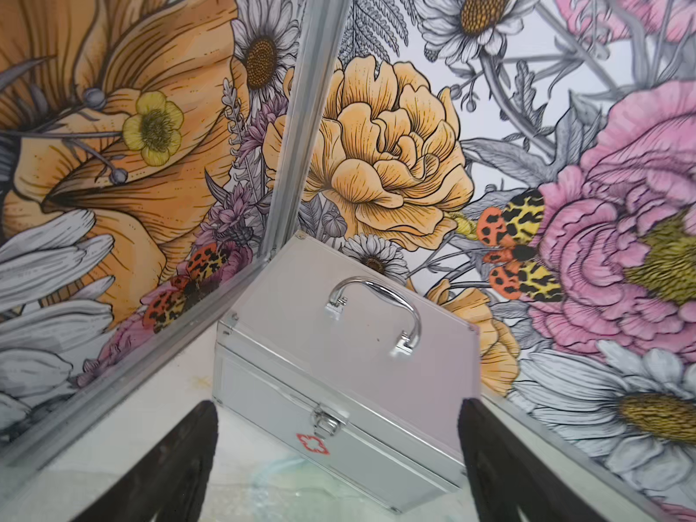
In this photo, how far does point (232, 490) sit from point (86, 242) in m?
0.26

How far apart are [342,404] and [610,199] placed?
36.2cm

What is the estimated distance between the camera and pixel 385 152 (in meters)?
0.42

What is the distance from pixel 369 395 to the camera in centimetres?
26.3

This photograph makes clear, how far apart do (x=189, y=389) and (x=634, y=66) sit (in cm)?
57.7

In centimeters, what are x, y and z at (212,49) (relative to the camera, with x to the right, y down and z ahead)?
(-12.3, -17.9, 25.8)

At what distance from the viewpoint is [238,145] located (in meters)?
0.35

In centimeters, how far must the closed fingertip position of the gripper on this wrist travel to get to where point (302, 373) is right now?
17.5

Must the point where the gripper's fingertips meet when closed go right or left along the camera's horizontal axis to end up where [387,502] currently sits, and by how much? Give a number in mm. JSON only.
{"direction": "right", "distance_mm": 45}

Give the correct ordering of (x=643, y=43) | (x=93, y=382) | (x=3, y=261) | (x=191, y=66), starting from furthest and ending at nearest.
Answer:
1. (x=93, y=382)
2. (x=643, y=43)
3. (x=191, y=66)
4. (x=3, y=261)

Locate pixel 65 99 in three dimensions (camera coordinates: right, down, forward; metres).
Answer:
(-0.183, -0.098, 0.184)

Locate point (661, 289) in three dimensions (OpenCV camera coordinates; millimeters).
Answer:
(370, 32, 350)

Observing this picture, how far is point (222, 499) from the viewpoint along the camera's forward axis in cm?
29.7

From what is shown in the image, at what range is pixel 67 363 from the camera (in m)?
0.28

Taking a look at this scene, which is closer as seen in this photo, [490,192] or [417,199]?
[490,192]

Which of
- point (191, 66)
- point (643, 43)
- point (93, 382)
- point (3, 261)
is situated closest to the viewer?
point (3, 261)

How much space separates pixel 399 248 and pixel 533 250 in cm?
18.6

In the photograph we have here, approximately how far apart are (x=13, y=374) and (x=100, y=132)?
0.21m

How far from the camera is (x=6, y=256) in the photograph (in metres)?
0.20

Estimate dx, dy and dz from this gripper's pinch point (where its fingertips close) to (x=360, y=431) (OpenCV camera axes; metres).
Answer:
(0.013, 0.098, 0.175)

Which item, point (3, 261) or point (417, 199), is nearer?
point (3, 261)

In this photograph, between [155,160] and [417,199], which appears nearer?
[155,160]

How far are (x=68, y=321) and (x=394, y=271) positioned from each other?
0.42 meters

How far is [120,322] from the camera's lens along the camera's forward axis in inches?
12.53

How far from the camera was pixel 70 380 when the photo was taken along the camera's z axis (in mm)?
294

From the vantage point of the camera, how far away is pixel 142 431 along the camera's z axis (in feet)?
1.04

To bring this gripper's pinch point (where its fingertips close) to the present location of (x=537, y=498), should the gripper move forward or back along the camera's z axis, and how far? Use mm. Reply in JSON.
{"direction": "back", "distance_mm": 34}
